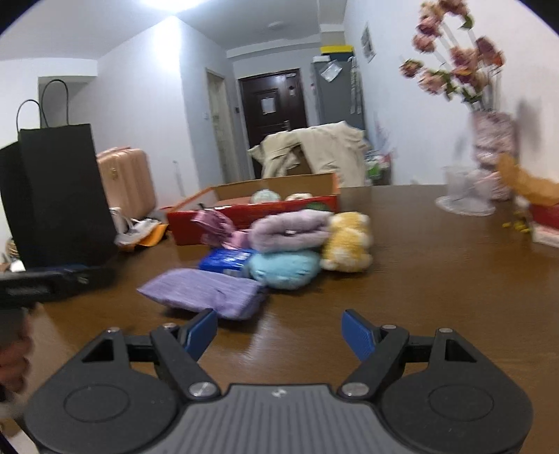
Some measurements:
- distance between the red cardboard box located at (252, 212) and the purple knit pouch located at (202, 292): 20cm
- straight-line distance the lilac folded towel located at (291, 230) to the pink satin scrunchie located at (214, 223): 16cm
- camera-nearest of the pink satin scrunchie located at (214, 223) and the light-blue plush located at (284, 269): the light-blue plush
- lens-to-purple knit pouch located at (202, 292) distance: 28cm
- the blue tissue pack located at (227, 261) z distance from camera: 35cm
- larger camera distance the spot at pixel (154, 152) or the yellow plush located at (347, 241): the spot at pixel (154, 152)
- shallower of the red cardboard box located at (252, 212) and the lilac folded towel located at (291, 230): the lilac folded towel
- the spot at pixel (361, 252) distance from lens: 31cm
